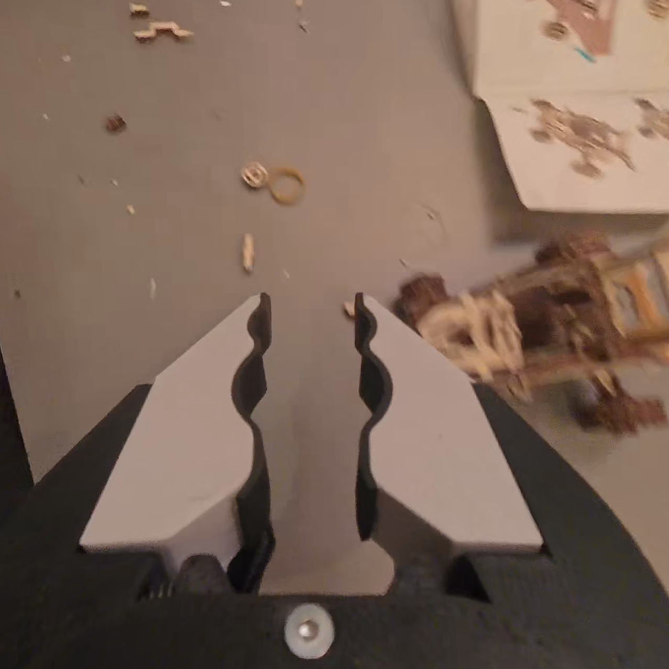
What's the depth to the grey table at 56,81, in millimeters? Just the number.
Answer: 231
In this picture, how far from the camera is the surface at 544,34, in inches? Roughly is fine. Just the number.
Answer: 10
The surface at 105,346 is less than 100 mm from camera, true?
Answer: No.
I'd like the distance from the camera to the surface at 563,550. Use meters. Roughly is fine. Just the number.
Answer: 0.06
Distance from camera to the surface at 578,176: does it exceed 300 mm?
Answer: No.
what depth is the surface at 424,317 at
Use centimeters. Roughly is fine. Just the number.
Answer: 18
